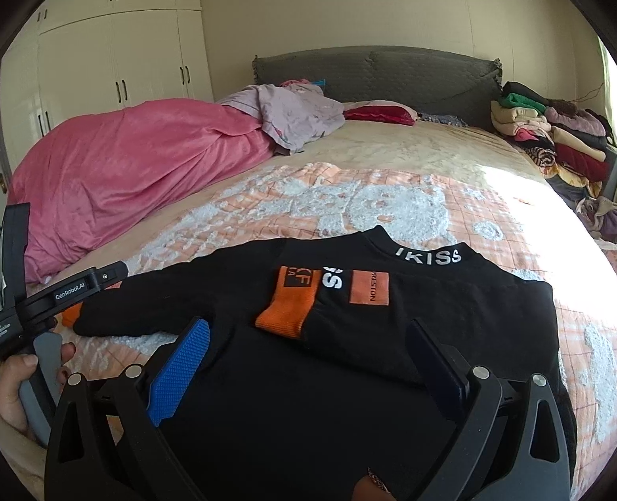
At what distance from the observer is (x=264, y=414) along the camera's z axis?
0.498 ft

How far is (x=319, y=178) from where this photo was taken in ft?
1.769

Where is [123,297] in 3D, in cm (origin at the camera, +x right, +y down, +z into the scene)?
(-27.6, 6.9, 28.0)

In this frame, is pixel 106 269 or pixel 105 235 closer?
pixel 106 269

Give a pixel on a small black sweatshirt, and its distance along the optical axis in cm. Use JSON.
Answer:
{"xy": [309, 381], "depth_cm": 18.1}

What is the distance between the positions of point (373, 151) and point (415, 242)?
0.525 m

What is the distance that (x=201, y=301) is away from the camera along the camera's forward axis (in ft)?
0.806

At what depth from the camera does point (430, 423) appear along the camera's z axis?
0.136 m

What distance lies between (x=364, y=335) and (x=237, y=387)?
12.0 cm

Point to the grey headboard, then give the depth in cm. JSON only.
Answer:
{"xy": [371, 71], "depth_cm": 149.6}

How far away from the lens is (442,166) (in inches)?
24.05

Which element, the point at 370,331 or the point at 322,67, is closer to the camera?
the point at 370,331

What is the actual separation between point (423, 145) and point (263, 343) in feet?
3.017

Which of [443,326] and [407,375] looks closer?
[407,375]

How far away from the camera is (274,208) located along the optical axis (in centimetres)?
46.4

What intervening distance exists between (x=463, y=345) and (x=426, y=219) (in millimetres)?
251

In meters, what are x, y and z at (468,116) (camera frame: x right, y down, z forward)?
(1.211, -1.017, 1.338)

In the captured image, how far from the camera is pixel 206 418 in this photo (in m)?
0.141

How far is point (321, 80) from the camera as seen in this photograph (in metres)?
1.671
